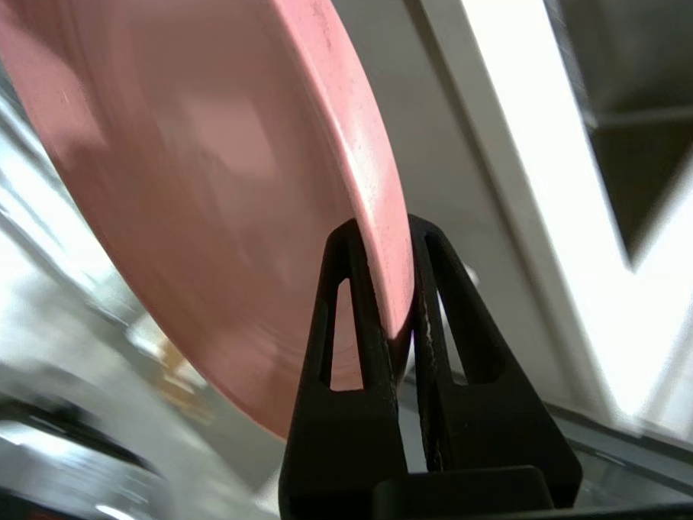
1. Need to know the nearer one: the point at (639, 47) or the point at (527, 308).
That would be the point at (527, 308).
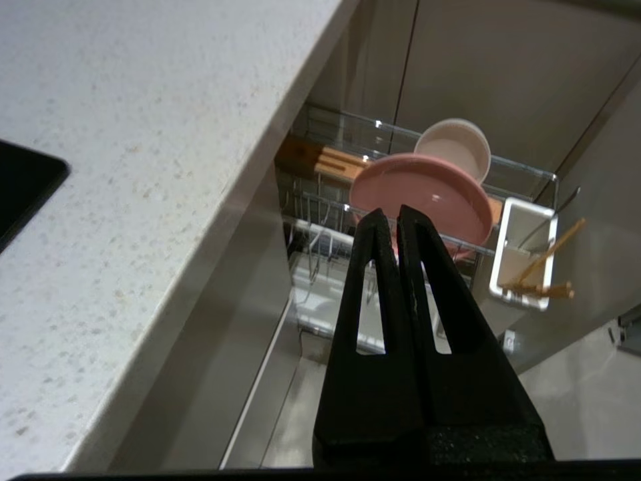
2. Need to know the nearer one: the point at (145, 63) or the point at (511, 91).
That would be the point at (145, 63).
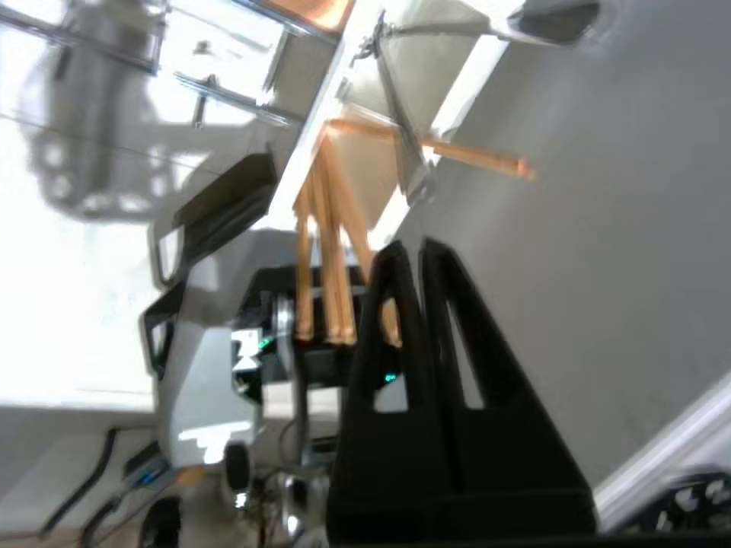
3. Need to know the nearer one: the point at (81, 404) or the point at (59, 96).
That would be the point at (59, 96).
